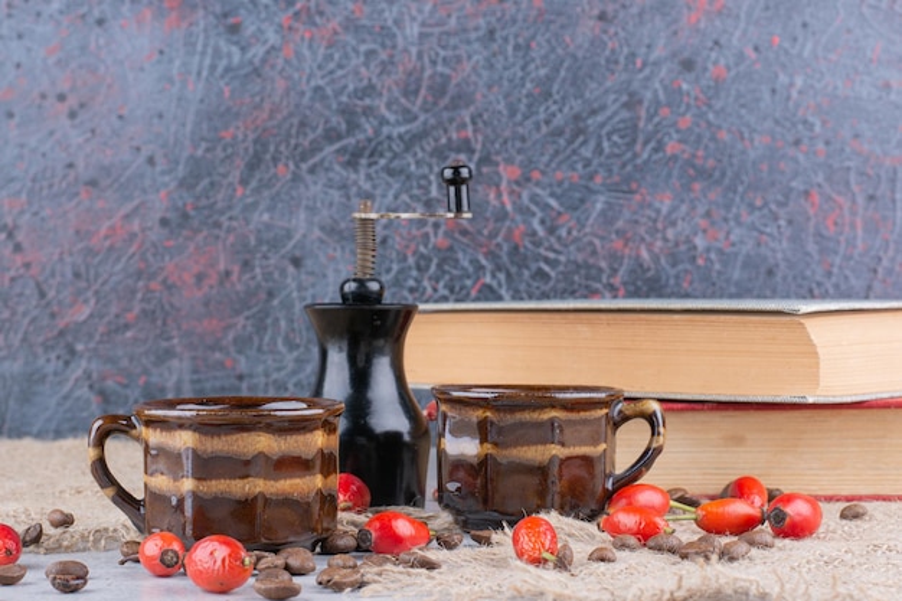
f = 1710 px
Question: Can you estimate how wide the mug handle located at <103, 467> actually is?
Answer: 1.9 cm

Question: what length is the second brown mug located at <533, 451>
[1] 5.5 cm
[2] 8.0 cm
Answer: 2

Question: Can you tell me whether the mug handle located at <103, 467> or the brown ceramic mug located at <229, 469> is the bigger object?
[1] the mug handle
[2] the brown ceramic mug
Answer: 2

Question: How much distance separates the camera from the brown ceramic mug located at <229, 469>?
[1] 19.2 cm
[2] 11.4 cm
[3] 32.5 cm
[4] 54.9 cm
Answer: 4

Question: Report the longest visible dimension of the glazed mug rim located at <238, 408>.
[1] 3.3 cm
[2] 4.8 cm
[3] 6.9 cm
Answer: 3

